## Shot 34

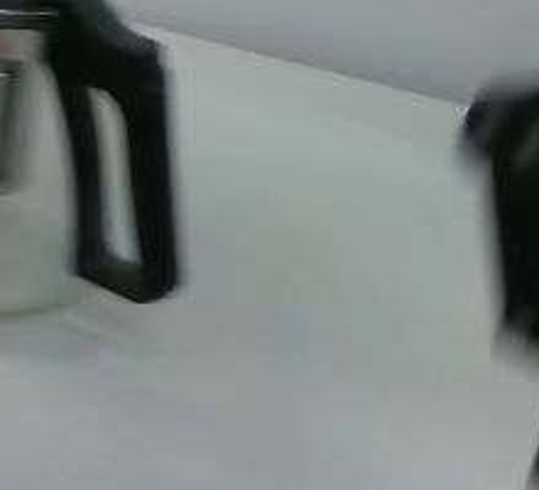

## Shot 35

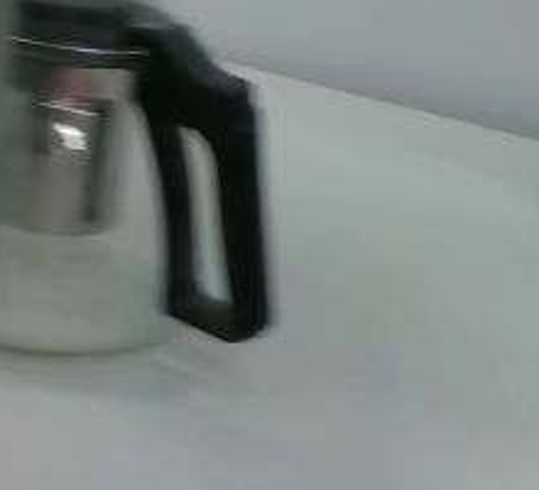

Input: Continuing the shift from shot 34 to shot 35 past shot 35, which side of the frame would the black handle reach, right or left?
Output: right
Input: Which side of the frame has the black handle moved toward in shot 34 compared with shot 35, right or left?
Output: left
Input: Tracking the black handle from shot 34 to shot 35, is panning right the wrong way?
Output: no
